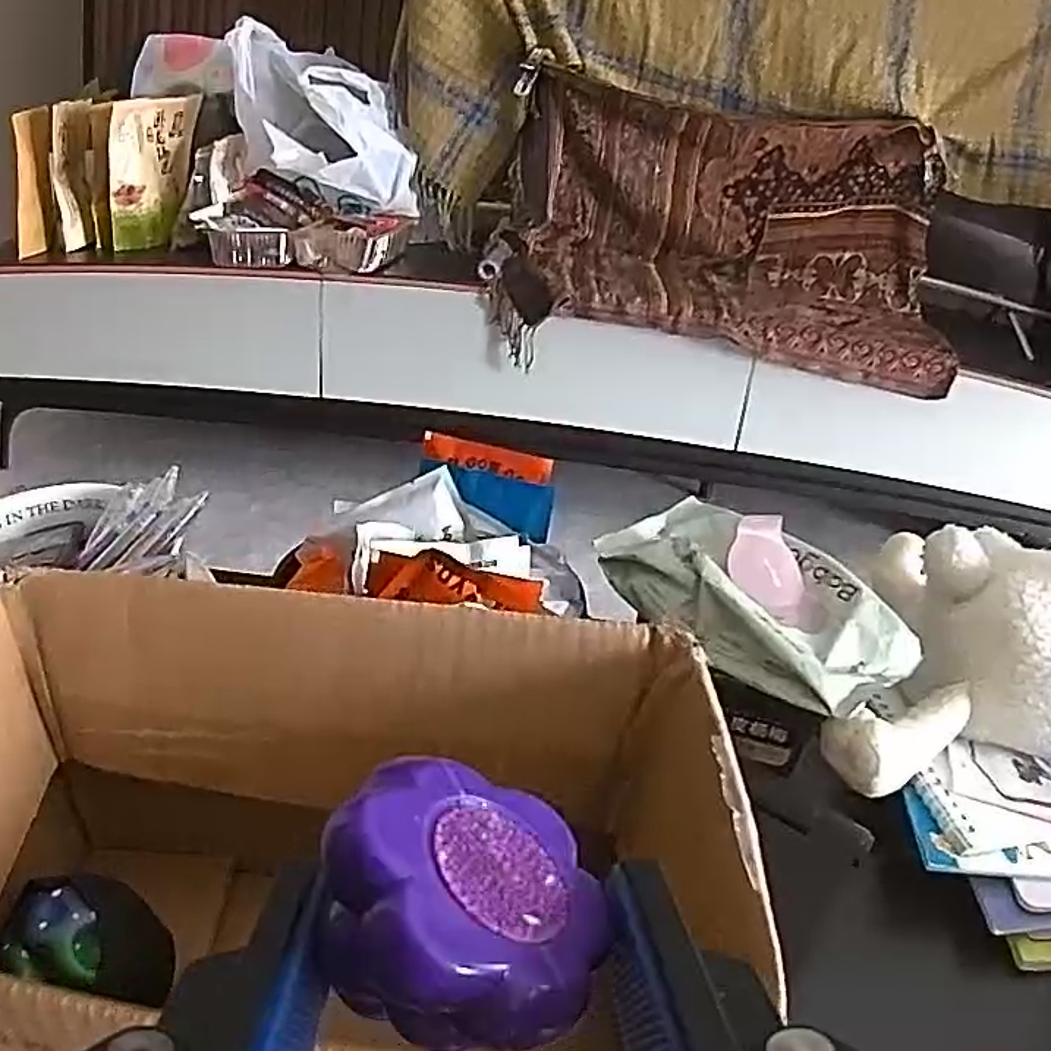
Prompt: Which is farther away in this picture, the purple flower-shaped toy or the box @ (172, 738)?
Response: The farther one is the box.

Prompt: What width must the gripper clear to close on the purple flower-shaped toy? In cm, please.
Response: That'd be about 3.3 cm.

